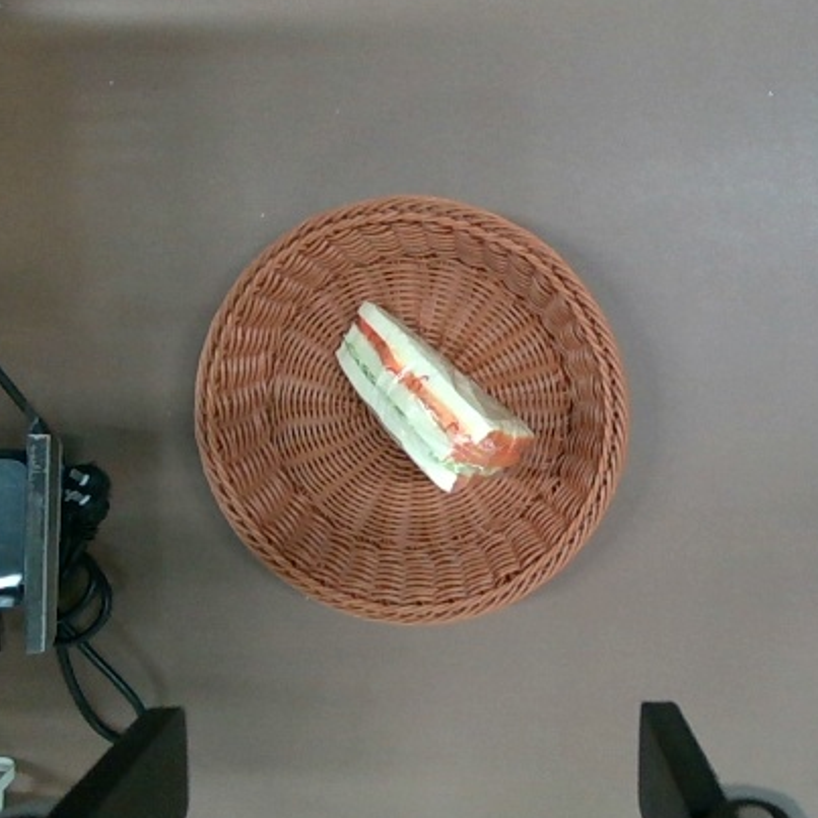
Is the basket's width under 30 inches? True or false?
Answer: True
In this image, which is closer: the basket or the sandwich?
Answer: The sandwich
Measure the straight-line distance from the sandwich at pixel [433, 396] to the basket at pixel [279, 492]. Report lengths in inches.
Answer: ~6.5 inches
